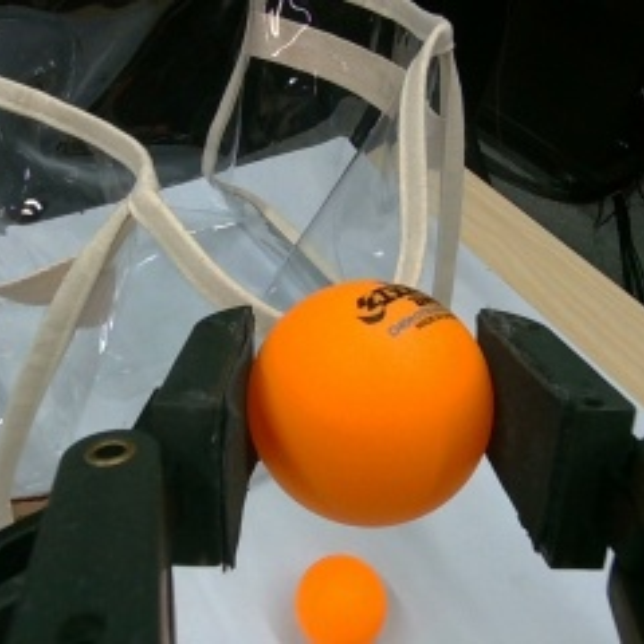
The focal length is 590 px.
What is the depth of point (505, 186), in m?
1.607
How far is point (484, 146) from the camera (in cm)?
170.4
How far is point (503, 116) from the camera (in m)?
1.642
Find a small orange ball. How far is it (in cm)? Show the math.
Pixel: (339, 599)
Edge pixels: (296, 598), (387, 598)
Apparent size = 387 - 296 = 91 px
Actual size ≈ 3.9 cm
Depth = focal length × actual size / apparent size = 590 × 3.9 / 91 = 25.3 cm
